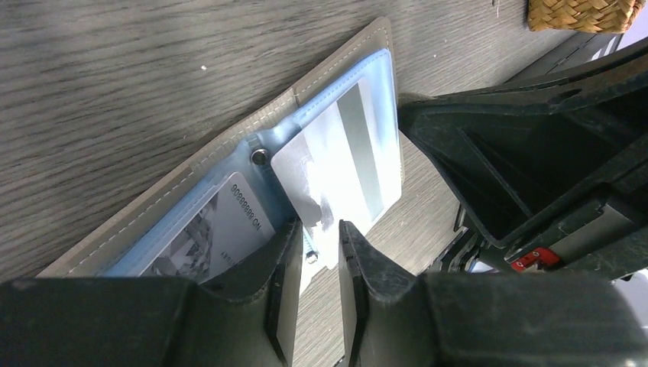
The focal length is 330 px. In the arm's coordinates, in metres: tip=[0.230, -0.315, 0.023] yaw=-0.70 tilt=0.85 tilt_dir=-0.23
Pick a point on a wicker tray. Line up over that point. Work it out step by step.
Wicker tray: at (586, 15)
Where the gripper would land: (315, 224)
Error right in the picture ≈ 0.227 m
Error up in the picture ≈ 0.079 m
Picture right, in the arm's axes = (cos(yaw), sin(yaw)) = (cos(-0.70), sin(-0.70)) = (0.765, -0.644)
Picture up, in the arm's axes = (-sin(yaw), cos(yaw)) = (0.644, 0.765)
Move = error right · picture right + error up · picture up = 0.227 · (0.765, -0.644) + 0.079 · (0.644, 0.765) = (0.225, -0.086) m
Target = tip + move = (0.230, -0.315) + (0.225, -0.086) = (0.455, -0.401) m
Length of the move = √(0.225² + (-0.086)²) = 0.241 m
Lined up already (within 0.02 m)? 0.241 ≥ 0.02, so no
